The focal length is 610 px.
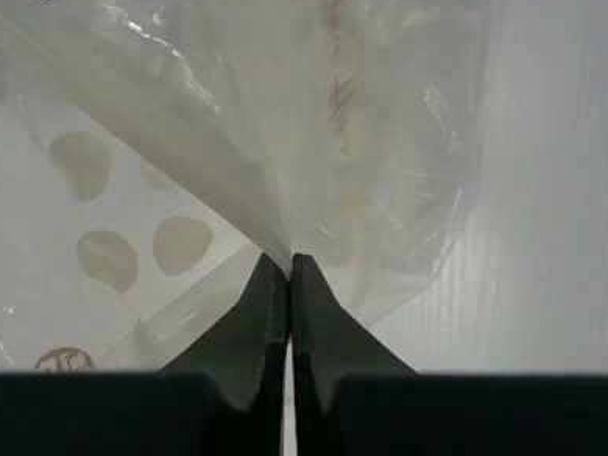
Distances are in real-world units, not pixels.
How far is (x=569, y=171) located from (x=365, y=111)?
0.104 metres

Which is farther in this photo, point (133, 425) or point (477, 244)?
point (477, 244)

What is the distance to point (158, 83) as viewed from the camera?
32.1 centimetres

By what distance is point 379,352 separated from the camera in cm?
8.8

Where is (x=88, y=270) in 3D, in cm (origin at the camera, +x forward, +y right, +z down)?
(35.9, -12.7, 2.5)

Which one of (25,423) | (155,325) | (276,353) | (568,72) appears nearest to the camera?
(25,423)

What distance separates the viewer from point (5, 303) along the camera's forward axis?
37.1 centimetres

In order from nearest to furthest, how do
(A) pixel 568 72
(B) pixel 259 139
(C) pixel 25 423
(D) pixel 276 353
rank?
(C) pixel 25 423, (D) pixel 276 353, (A) pixel 568 72, (B) pixel 259 139

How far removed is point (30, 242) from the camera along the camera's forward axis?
0.361 m

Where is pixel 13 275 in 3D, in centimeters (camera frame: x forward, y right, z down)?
(36.6, -17.5, 2.8)

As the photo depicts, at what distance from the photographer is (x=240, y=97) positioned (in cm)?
31.3

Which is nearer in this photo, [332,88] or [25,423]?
[25,423]

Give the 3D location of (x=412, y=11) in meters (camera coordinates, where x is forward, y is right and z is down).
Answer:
(0.284, 0.051, -0.103)

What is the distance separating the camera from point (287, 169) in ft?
1.047

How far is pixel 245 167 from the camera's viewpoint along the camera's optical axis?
1.069ft

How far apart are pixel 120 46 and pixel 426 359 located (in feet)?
0.784

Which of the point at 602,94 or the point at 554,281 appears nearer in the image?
the point at 602,94

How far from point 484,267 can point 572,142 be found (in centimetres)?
7.7

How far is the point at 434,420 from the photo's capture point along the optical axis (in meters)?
0.034

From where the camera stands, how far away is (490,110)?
0.970 ft

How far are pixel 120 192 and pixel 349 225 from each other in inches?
5.15

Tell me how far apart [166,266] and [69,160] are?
0.268 feet

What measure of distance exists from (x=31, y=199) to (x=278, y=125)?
0.512ft
